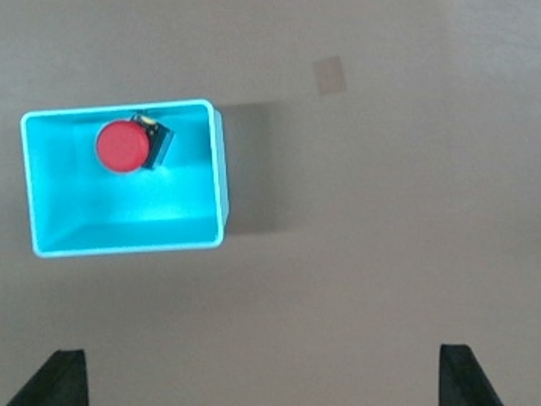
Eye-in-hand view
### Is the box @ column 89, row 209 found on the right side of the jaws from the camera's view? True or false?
false

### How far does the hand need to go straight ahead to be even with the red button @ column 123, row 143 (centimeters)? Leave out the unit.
26.6

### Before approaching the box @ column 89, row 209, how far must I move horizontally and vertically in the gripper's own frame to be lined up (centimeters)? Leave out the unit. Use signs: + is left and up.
[17.4, -3.1]

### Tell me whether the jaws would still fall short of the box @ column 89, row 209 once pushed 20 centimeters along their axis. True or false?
true

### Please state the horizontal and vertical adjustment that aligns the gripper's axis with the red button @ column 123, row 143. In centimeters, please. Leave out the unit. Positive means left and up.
[12.0, 3.3]

